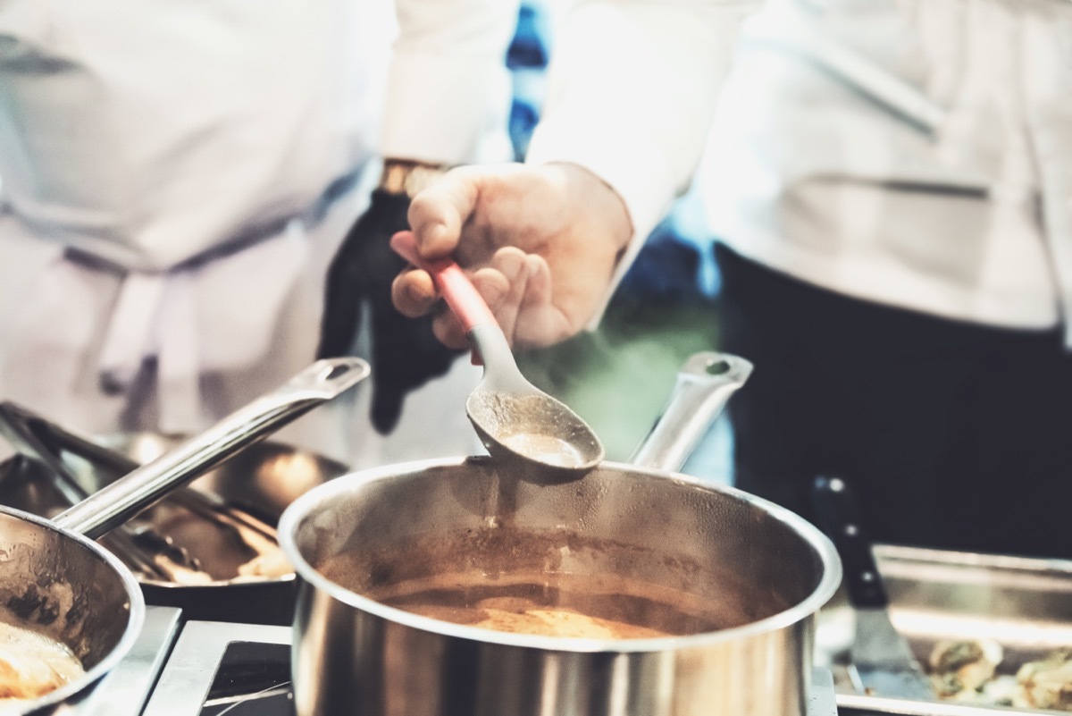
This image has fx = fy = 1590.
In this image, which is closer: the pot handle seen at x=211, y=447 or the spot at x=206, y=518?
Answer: the pot handle seen at x=211, y=447
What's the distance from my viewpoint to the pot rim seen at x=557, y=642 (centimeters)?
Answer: 57.1 centimeters
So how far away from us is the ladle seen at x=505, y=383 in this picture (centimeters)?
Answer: 80.1 centimeters
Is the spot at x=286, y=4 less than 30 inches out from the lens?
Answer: no
